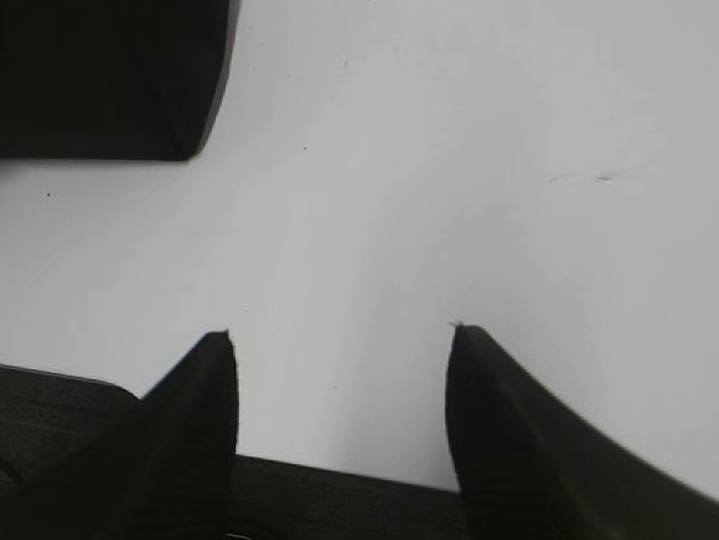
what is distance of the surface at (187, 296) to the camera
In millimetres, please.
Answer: Depth: 329 mm.
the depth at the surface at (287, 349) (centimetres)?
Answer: Maybe 31.8 cm.
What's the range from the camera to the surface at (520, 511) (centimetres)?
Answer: Around 8.3 cm.
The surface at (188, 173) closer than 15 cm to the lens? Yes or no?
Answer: no
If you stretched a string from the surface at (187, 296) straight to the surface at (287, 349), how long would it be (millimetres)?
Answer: About 62 mm apart.
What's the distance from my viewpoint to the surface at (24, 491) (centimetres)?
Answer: Roughly 6.8 cm.
